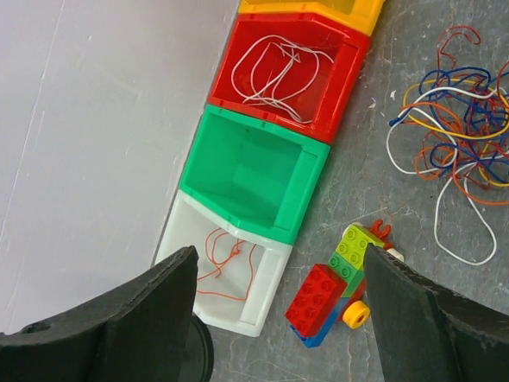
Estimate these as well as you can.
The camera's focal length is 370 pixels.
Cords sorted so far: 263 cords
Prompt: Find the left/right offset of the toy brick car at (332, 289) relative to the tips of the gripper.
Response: Right: 4.5 cm.

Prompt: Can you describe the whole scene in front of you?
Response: A row of yellow, red, green and white bins sits on a dark grey surface beside a large pale panel. Pale cords lie in the red bin, orange-red cords lie in the white bin, and a tangle of colourful cords rests on the surface to the right. A toy made of colourful bricks lies near the open black gripper fingers.

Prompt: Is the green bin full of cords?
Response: No, it's empty.

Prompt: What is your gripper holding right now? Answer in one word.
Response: Nothing

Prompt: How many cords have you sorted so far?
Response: 263 cords

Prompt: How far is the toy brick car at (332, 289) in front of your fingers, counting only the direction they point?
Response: 7.9 cm.

